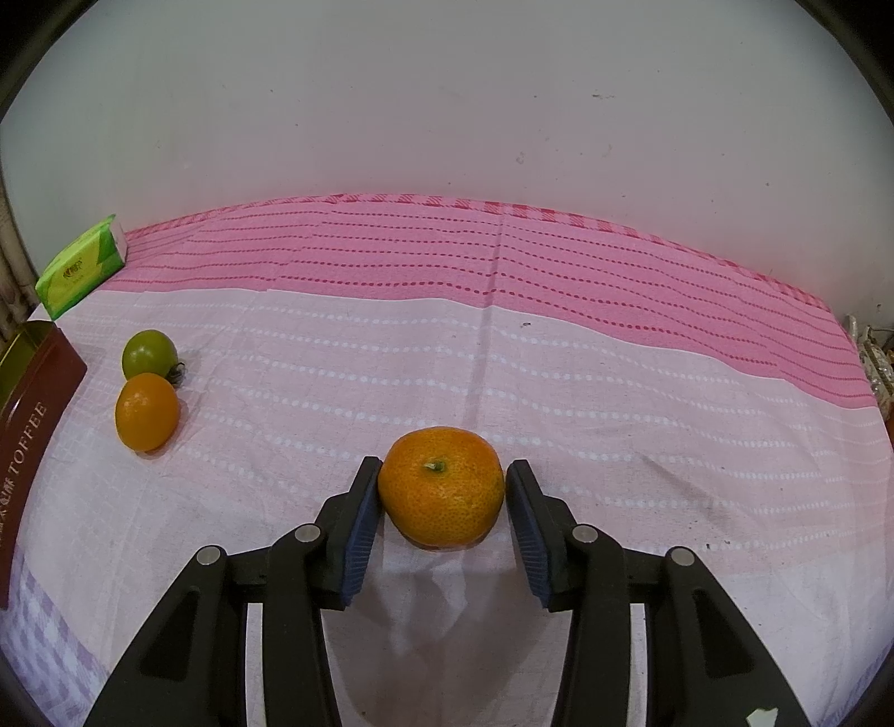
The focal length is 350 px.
Q1. Between the claim that the green tomato at x=150, y=352 is further left than the orange fruit at x=442, y=485 and the claim that the orange fruit at x=442, y=485 is further left than the green tomato at x=150, y=352, which is mistaken, the first claim or the second claim?
A1. the second claim

Q2. If some code reports x(the green tomato at x=150, y=352) > x(the orange fruit at x=442, y=485) for this photo, which way across the image, right or left, does its x-axis run?
A2. left

Q3. Taking image rows numbered from the top, is the row of the green tomato at x=150, y=352 minus the row of the orange fruit at x=442, y=485 negative or positive?
A3. negative

